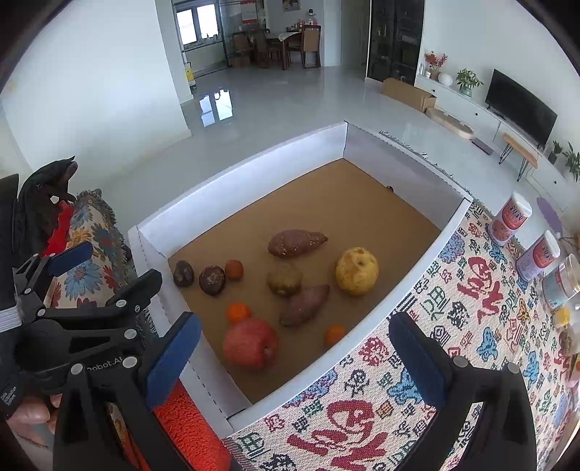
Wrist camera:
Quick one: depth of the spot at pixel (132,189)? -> ~132.3 cm
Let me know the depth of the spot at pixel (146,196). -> ~126.6 cm
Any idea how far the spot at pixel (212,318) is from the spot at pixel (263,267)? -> ~11.0 cm
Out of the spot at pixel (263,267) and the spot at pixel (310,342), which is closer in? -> The spot at pixel (310,342)
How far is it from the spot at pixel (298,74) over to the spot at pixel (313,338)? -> ~369.4 cm
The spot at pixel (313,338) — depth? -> ~28.3 cm
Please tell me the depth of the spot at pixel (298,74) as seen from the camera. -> ~266.8 cm
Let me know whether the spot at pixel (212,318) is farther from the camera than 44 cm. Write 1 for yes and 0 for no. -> 0
